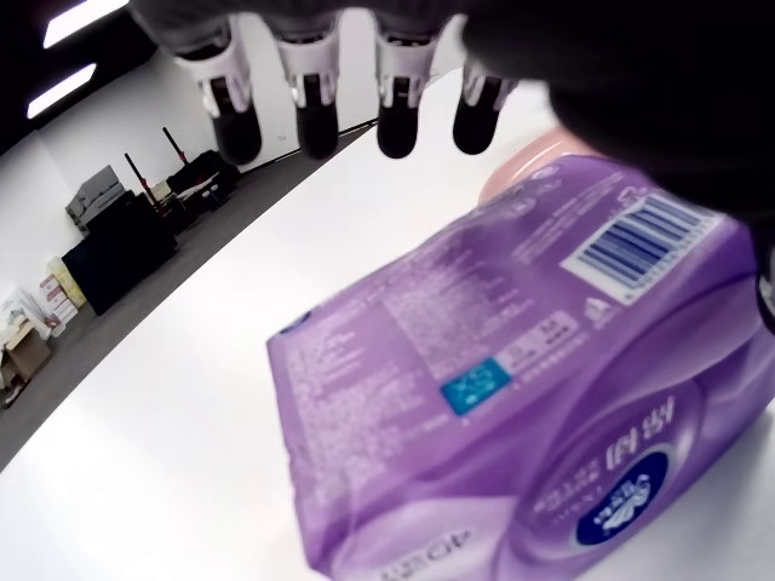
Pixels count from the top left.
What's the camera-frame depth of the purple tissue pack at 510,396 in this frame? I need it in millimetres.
83 mm.
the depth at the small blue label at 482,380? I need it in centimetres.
The small blue label at 482,380 sits about 9.0 cm away.
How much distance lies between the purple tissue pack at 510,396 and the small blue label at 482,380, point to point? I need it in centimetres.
It's about 0.8 cm.
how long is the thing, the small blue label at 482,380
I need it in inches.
I'd put the small blue label at 482,380 at 0.4 in.
